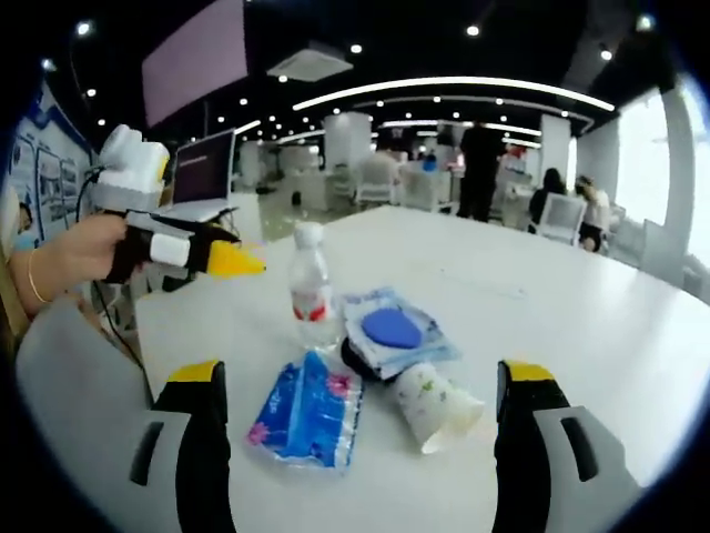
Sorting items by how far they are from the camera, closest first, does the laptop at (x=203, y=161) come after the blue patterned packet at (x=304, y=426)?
yes
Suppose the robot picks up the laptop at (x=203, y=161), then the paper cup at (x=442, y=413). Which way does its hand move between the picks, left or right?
right
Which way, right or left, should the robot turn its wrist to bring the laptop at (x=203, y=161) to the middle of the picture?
left
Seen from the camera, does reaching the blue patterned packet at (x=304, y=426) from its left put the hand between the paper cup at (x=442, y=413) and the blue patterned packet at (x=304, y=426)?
no
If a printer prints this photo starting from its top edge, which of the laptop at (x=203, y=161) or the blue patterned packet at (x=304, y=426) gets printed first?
the laptop
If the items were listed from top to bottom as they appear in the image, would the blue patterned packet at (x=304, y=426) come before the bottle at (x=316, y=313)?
no
